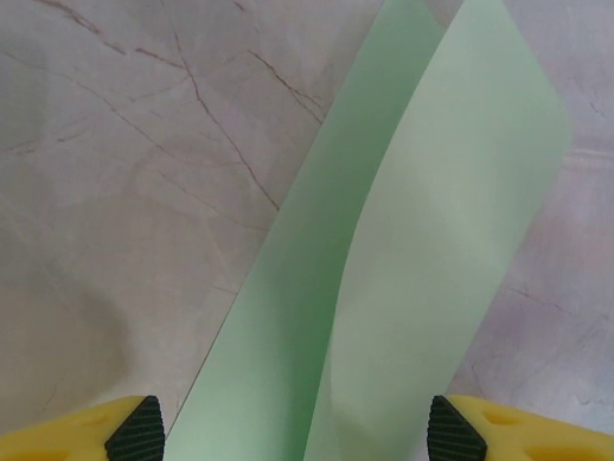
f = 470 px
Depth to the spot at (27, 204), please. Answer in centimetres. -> 8.0cm
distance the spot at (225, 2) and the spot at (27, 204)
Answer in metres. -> 0.054m
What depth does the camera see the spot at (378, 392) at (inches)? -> 6.1in
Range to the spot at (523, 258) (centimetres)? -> 18.7cm
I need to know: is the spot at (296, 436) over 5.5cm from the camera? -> yes
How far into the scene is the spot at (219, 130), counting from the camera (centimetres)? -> 9.9cm
